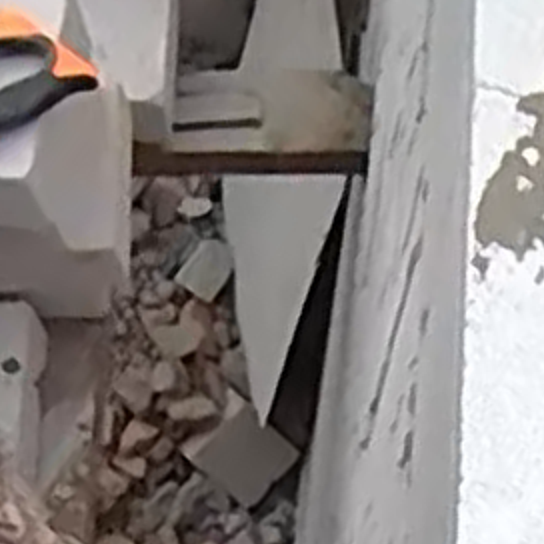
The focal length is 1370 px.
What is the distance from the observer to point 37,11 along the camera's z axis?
118.1 centimetres

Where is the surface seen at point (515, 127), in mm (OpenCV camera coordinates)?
(100, -60, 572)

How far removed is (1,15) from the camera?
1.180 m

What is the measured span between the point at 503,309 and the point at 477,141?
3.05 inches

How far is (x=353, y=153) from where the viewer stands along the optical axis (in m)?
1.726

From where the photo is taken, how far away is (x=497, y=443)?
51.2 cm

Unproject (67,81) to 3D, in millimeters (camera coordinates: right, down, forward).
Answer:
(-173, -161, 1144)

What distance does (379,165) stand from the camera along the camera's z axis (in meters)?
1.707

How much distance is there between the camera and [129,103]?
1513 millimetres

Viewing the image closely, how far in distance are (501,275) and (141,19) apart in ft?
3.551

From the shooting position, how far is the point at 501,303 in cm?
54.2

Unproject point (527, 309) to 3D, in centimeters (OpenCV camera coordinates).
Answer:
(10.0, 1.5, 54.1)

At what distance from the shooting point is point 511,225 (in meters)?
0.558

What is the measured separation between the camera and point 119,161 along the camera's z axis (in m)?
1.418
